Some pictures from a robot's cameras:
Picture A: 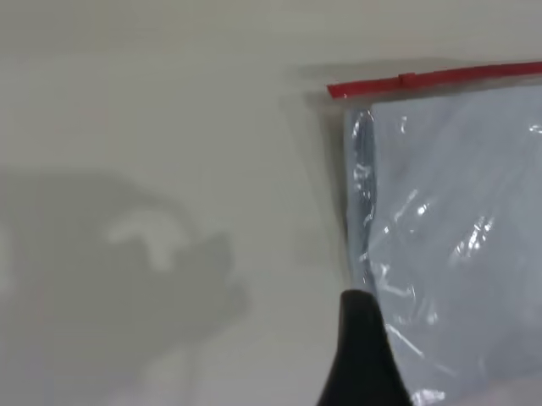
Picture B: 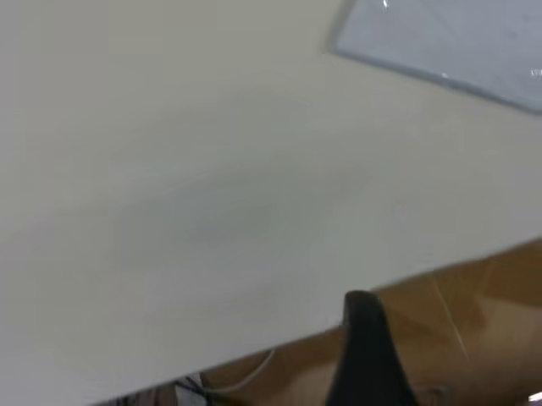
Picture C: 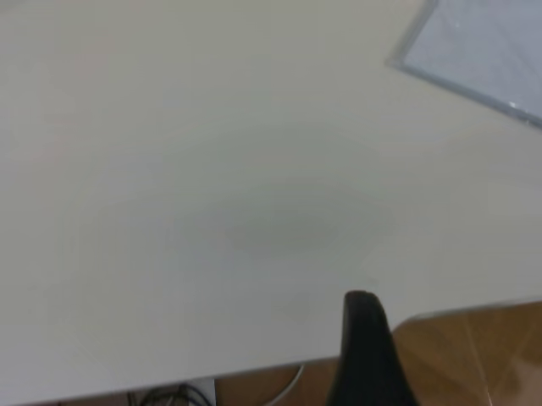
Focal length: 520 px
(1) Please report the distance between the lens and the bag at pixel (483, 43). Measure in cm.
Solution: 55.2 cm.
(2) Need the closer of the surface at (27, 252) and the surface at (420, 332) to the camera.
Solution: The surface at (27, 252).
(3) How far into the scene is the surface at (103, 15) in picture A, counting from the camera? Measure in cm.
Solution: 32.1 cm.
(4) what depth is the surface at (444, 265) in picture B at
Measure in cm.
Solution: 47.9 cm.
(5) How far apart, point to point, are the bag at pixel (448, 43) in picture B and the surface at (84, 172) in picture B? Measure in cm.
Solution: 40.1 cm.
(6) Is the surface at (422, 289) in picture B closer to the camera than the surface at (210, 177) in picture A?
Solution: No.
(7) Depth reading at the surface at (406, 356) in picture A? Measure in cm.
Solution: 37.4 cm.
